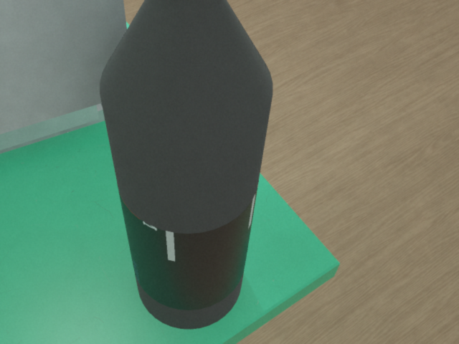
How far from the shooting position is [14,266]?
47.6 cm

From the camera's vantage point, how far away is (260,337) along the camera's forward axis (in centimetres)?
126.3

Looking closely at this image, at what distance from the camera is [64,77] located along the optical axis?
0.309 m

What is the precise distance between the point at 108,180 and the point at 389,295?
0.987 m

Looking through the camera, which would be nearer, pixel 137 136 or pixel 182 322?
pixel 137 136

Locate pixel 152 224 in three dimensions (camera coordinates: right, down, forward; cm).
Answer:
(-4.4, 3.0, 32.6)

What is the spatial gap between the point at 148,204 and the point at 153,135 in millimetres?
60

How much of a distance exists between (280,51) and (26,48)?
62.39 inches

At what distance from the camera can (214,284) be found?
393 millimetres

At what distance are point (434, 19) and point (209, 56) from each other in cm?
190.3

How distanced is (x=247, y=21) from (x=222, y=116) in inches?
66.92

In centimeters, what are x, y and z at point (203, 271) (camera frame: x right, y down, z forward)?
(-1.7, 6.5, 37.0)

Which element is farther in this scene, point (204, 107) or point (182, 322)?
point (182, 322)

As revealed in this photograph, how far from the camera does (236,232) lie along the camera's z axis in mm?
350

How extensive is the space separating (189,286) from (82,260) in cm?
13.9

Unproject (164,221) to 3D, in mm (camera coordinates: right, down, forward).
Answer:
(-36, 28, 317)

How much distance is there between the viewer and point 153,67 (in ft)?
0.814

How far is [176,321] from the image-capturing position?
44.0 centimetres

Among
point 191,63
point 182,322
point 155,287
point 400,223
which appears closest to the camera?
point 191,63

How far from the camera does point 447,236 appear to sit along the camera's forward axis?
4.729 feet

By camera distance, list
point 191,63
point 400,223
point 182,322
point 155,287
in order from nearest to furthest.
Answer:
point 191,63
point 155,287
point 182,322
point 400,223

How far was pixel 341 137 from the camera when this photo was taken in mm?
1614
